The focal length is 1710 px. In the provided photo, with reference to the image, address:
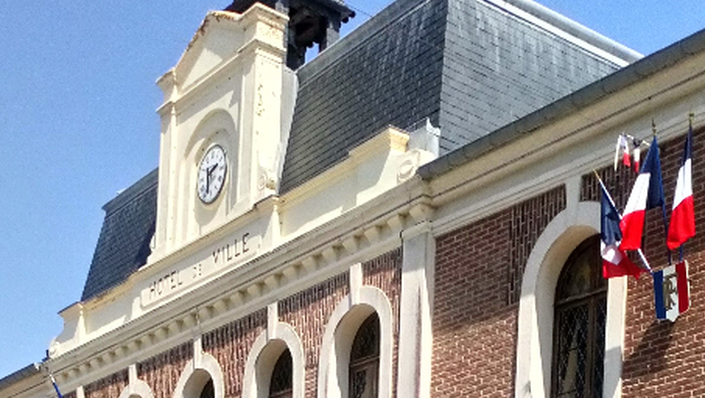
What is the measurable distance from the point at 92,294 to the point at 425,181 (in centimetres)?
1118

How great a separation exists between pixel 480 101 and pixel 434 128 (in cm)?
103

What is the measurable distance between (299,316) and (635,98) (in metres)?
6.52

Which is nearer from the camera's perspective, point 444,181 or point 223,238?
point 444,181

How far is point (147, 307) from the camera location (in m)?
25.2

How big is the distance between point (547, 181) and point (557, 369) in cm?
191

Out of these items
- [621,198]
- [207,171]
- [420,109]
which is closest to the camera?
[621,198]

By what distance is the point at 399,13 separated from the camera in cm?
2204

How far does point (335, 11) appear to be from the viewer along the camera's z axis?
2590 cm

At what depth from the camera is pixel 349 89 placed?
22.3 metres

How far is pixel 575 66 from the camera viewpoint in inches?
887

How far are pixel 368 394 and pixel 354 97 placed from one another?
4.08 meters

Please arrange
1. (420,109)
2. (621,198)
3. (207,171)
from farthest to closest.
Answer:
1. (207,171)
2. (420,109)
3. (621,198)

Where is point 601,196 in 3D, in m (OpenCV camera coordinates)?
(2.39, -0.02, 16.32)

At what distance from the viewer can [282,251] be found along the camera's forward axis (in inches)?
844

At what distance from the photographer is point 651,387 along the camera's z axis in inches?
609

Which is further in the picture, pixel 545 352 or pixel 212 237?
pixel 212 237

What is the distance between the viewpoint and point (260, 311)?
22187 millimetres

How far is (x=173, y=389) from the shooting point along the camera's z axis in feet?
78.6

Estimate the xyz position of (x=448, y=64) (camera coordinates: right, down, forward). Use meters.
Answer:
(1.16, -1.61, 20.41)

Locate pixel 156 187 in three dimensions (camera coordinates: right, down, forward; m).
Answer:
(-3.17, -0.19, 27.65)

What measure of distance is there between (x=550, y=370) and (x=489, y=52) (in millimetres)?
5299

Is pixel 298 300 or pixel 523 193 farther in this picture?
pixel 298 300
